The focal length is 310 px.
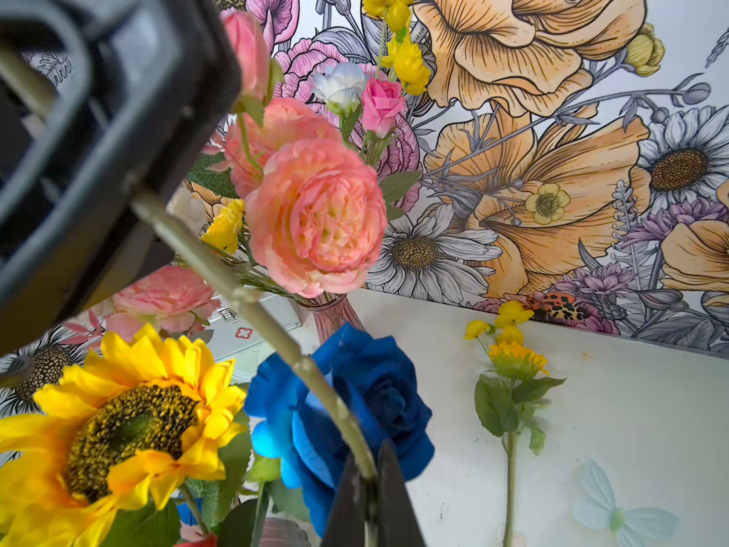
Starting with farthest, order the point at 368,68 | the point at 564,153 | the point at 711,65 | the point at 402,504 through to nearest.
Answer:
1. the point at 368,68
2. the point at 564,153
3. the point at 711,65
4. the point at 402,504

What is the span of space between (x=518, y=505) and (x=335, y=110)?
581 millimetres

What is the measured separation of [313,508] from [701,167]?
549mm

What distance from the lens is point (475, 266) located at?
0.615m

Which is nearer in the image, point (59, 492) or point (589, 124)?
point (59, 492)

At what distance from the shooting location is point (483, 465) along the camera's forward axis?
0.460 m

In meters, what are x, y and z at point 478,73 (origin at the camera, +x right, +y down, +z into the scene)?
(0.150, -0.245, 0.410)

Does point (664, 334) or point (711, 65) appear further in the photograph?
point (664, 334)

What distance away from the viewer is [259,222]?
149 millimetres

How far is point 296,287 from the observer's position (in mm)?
159

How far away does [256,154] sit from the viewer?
189 mm

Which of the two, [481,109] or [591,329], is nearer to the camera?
[481,109]

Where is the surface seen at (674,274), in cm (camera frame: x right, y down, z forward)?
(48.4, 0.1, 46.9)

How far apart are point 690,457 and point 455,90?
0.584 meters

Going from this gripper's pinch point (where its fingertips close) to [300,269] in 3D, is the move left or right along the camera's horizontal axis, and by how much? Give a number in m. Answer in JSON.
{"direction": "left", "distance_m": 0.034}

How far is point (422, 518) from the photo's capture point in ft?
1.412

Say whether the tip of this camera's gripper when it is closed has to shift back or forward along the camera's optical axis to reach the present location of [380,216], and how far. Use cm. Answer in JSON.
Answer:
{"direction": "forward", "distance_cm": 6.4}

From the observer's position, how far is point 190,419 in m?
0.134

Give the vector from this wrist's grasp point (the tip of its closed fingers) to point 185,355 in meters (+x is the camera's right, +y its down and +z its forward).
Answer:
(-0.086, -0.018, 0.050)

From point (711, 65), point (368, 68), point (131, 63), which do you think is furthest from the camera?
point (368, 68)

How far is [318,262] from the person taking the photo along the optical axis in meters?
0.151

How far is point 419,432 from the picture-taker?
4.53 inches

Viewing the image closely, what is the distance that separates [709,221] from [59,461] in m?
0.672

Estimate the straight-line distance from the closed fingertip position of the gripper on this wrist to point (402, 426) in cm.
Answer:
2.2

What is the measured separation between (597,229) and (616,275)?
98 mm

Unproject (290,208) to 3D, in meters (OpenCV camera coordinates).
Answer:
(-0.034, -0.028, 0.145)

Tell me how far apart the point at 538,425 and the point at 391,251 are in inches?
15.97
